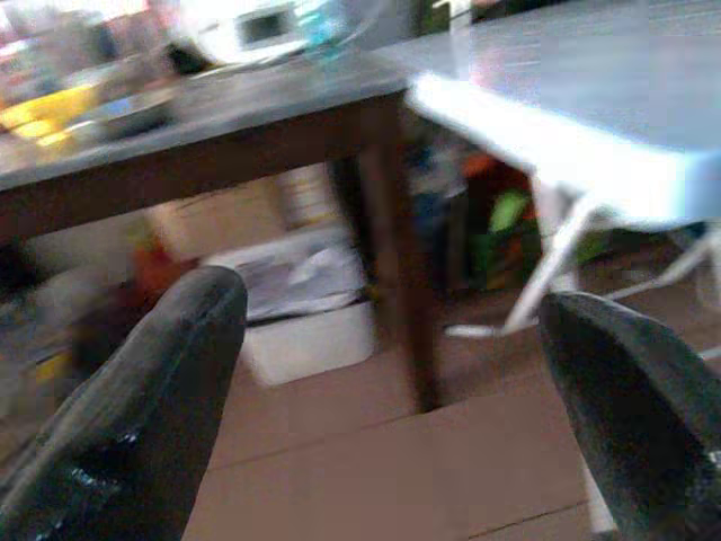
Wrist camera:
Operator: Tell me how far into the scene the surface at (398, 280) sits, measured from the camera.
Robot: Roughly 82.8 cm.
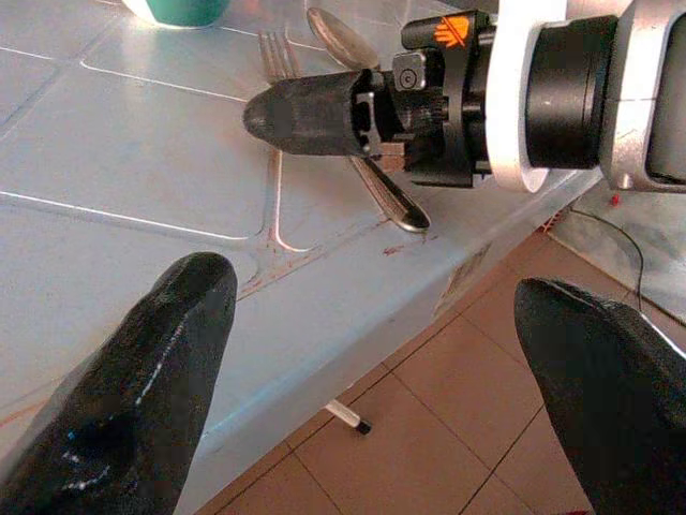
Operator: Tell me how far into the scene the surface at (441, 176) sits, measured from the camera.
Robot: Roughly 15.1 cm.
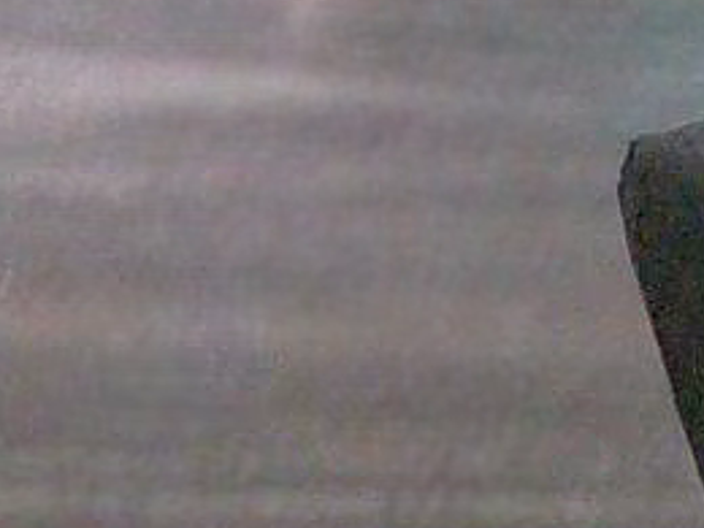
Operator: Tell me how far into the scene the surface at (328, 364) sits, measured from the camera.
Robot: Roughly 15.0 cm.
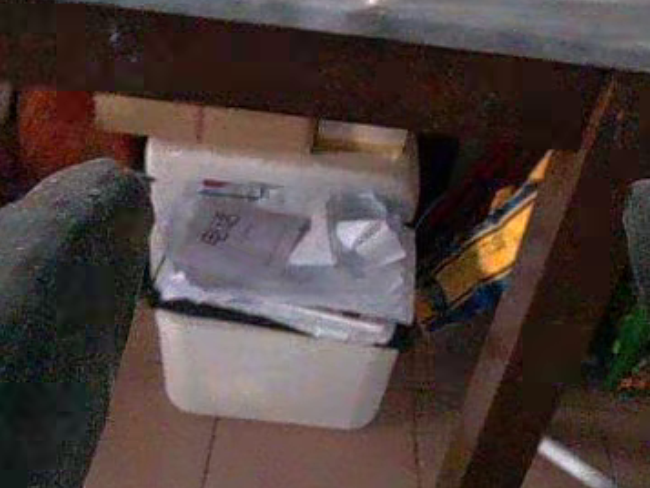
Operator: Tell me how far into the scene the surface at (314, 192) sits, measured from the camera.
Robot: Roughly 101.1 cm.
